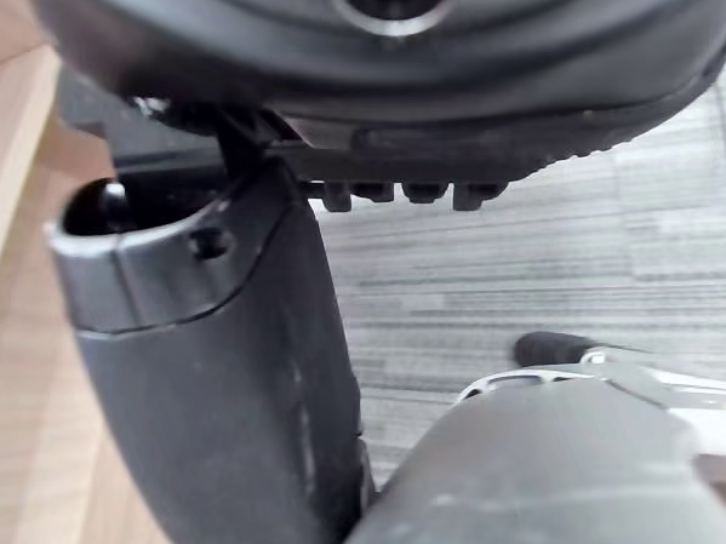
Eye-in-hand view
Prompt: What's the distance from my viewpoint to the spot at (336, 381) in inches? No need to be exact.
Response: 3 in.

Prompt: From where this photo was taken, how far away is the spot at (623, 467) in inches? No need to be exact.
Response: 3 in.

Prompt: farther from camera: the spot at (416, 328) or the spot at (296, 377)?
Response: The spot at (416, 328).

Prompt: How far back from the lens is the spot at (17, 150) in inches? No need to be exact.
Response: 13 in.

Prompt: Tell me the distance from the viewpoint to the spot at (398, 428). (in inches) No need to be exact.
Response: 25 in.

